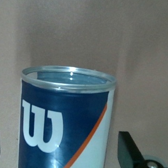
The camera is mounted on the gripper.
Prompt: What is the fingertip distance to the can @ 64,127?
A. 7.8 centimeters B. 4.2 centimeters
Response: B

